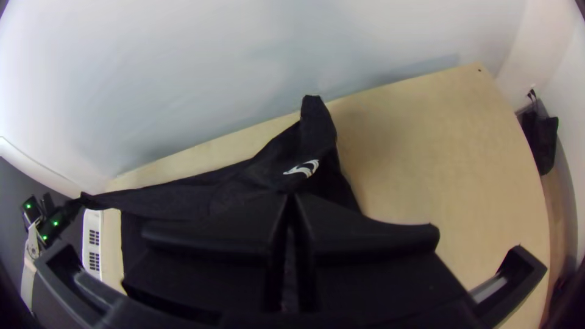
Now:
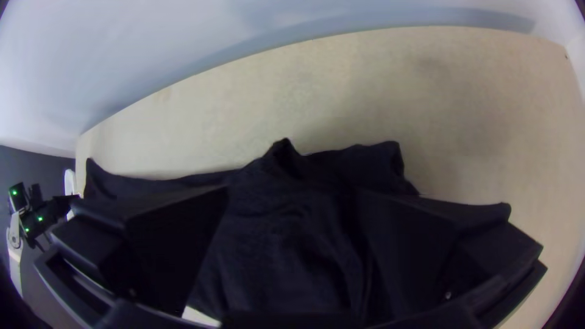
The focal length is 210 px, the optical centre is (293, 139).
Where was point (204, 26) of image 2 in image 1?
[235, 105]
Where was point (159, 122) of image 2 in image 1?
[204, 162]
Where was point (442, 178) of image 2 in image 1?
[365, 170]
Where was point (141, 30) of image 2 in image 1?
[196, 103]
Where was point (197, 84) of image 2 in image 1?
[230, 139]
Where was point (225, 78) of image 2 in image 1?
[248, 135]
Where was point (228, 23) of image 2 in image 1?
[248, 104]
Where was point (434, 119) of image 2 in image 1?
[357, 142]
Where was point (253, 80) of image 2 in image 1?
[264, 135]
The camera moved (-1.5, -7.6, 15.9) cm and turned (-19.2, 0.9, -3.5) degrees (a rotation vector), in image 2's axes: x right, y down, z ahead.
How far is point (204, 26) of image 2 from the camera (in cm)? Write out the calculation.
Same point in image 1: (235, 105)
Lens distortion: too large to triangulate
Estimated depth ~ 18.7 cm
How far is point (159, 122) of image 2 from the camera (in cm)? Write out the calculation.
Same point in image 1: (204, 162)
Lens distortion: too large to triangulate
Estimated depth ~ 23.4 cm
